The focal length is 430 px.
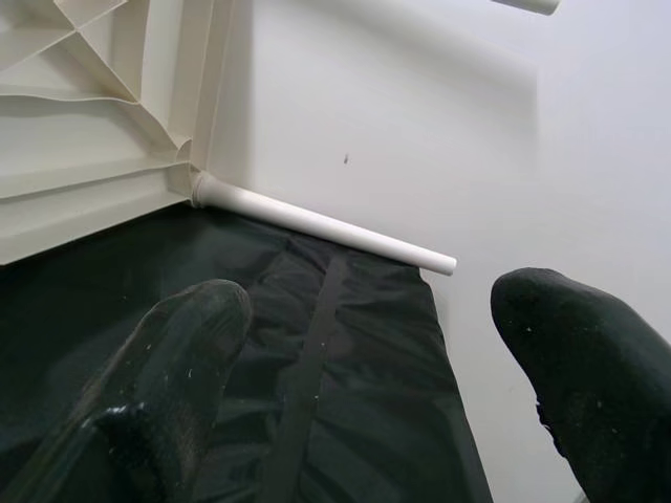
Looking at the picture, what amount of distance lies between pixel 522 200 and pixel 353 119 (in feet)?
0.83

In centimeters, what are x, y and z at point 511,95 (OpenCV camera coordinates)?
(22.7, -19.2, 54.4)

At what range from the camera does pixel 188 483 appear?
0.07m

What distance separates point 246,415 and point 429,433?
0.10 metres

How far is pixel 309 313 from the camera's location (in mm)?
372

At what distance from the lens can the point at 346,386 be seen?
0.27 meters

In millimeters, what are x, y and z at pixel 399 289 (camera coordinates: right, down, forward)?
(74, 50, 479)

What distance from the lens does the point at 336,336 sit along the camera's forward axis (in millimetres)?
339

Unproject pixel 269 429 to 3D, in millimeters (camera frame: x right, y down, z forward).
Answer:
(-34, 97, 223)

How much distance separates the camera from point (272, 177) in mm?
614

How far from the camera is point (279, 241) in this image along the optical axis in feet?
1.76

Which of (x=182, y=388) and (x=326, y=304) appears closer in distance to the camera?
(x=182, y=388)

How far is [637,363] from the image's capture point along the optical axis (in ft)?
0.20

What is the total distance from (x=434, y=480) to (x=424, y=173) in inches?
17.29

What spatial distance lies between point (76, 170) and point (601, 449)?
1.329ft

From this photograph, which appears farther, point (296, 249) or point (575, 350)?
point (296, 249)

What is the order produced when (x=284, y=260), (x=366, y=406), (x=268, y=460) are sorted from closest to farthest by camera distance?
1. (x=268, y=460)
2. (x=366, y=406)
3. (x=284, y=260)

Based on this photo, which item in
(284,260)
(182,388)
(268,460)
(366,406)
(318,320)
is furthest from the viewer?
(284,260)

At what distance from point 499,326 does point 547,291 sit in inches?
0.83

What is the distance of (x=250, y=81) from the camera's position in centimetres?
57.7

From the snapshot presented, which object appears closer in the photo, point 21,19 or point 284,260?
point 21,19

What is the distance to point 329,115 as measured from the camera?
581 mm

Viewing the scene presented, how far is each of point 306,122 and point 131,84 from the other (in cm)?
24.4
